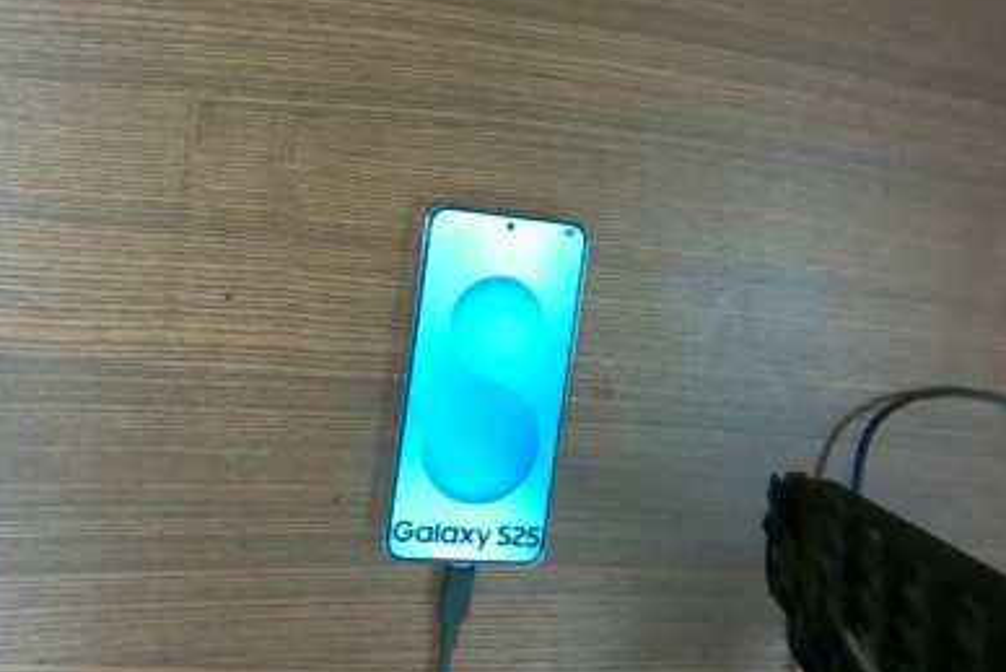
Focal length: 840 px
From this photo, how wide is the phone?
Answer: 68 mm
How long is the phone at its longest point?
Answer: 143 mm
What distance is the phone from the camera at?
Answer: 344 mm
